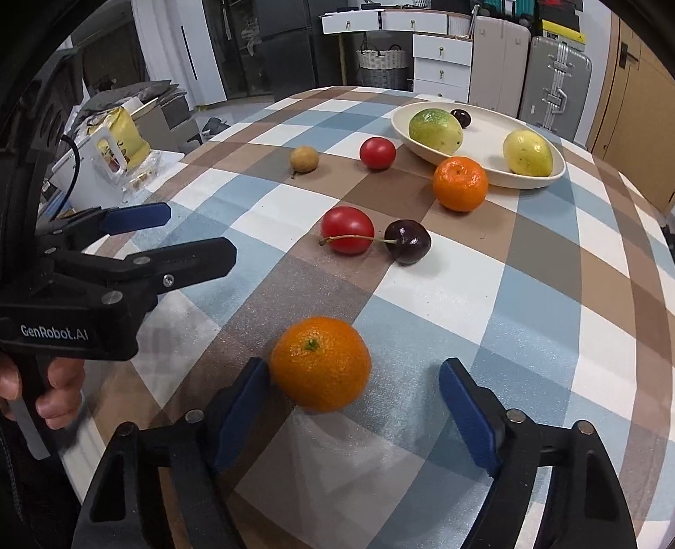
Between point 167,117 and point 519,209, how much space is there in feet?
6.02

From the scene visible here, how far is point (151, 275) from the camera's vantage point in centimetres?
8.0

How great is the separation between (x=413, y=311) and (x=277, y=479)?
4.36 inches

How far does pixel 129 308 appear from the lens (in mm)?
59

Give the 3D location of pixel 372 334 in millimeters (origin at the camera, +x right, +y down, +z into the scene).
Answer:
(18, 31, 134)

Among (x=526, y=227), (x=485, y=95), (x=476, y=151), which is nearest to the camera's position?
(x=526, y=227)

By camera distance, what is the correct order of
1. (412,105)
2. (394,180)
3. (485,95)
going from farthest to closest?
(485,95) > (412,105) > (394,180)

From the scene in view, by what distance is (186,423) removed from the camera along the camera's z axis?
0.214 ft

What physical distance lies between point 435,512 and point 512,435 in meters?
0.06

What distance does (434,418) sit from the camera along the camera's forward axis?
10.3 centimetres

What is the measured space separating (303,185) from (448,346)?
0.17m

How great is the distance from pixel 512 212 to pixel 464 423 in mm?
176

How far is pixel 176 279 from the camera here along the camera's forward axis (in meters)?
0.09

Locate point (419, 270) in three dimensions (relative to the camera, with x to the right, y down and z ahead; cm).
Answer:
(4.9, -0.3, 15.4)

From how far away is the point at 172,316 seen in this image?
158mm

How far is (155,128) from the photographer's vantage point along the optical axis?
0.87 meters

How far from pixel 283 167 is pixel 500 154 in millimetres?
234

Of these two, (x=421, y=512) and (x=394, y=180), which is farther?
(x=394, y=180)

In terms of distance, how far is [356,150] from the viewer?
257 millimetres

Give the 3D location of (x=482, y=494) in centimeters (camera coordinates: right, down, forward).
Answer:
(6.4, 9.7, 7.5)

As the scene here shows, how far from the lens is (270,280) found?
0.537 ft

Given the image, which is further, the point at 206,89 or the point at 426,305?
the point at 206,89
